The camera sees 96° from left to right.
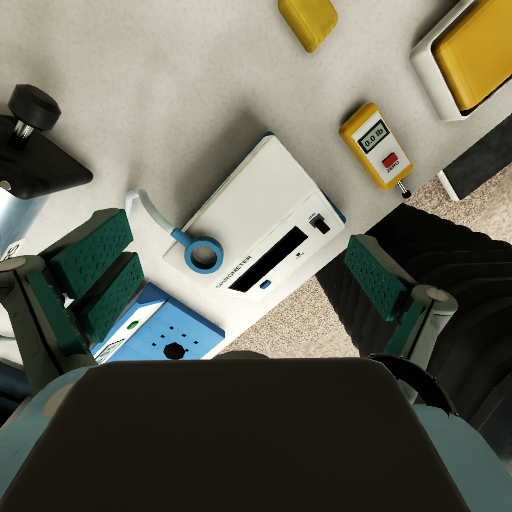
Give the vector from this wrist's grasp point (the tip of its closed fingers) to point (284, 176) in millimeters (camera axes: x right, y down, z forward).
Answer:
(42, -93, 151)

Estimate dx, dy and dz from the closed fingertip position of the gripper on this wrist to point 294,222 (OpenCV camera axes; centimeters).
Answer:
(6.2, -4.2, 19.4)

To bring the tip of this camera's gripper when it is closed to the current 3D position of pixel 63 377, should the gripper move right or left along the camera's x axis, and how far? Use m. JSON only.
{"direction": "left", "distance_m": 0.030}

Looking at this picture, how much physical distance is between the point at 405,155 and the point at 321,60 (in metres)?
0.186

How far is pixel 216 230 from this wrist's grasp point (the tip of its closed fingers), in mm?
186

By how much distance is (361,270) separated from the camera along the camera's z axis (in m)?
0.119

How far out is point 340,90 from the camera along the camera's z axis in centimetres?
34.0

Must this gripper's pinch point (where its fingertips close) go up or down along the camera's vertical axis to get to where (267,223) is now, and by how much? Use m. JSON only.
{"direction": "up", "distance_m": 0.038}

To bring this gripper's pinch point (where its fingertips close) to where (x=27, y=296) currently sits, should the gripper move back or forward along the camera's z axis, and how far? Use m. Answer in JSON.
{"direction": "back", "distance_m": 0.070}

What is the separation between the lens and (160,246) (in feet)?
1.420

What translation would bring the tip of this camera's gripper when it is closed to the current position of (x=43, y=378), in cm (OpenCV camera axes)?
(-3.8, 3.1, -8.4)

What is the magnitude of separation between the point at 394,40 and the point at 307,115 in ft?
0.472

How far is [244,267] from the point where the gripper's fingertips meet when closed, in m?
0.222

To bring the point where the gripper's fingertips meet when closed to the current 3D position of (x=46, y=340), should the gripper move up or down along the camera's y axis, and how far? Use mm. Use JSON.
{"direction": "down", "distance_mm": 24}

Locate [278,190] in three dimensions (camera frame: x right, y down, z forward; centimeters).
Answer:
(2.8, -8.3, 29.1)

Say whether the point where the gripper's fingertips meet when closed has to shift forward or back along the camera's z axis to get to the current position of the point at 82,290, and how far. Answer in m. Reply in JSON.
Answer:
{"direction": "back", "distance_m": 0.045}

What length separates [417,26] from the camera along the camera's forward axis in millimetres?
313

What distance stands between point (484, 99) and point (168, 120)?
1.485 feet

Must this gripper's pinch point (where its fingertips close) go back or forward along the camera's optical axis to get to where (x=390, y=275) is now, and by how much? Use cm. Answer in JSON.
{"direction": "back", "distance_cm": 3.4}

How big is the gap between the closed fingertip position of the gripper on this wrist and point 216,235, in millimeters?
188
